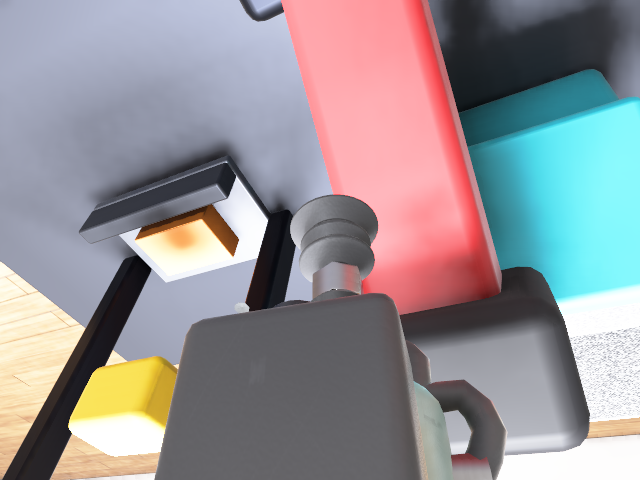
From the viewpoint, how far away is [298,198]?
0.497 meters

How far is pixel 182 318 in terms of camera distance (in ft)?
2.206

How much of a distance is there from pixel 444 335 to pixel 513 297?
0.099ft

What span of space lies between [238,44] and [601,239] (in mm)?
301

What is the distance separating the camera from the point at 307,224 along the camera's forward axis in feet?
0.426

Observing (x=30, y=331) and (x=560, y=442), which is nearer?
(x=560, y=442)

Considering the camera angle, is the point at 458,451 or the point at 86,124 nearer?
the point at 458,451

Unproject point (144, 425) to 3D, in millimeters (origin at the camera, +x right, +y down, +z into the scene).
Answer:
(-132, 139, 360)

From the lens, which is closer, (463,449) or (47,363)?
(463,449)

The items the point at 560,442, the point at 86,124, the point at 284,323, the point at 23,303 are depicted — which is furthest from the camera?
the point at 23,303

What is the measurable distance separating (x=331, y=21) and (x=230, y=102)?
23.8 centimetres

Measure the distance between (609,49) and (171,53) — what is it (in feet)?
1.135

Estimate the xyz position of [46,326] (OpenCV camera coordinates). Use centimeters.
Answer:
(-135.0, 42.7, 236.5)

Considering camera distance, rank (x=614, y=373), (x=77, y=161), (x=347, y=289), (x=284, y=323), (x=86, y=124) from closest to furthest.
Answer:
(x=284, y=323)
(x=347, y=289)
(x=86, y=124)
(x=77, y=161)
(x=614, y=373)

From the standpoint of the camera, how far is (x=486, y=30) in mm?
362

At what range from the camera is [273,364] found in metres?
0.062

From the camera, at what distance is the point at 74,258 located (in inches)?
23.86

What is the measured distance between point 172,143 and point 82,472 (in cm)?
430.0

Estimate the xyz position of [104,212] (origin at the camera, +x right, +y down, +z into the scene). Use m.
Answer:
(-0.227, -0.029, 0.505)

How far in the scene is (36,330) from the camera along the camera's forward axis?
2.402 m

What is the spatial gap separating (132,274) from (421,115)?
462 mm

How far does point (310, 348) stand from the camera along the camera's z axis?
0.063 metres

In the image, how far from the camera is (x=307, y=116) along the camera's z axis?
1.410ft
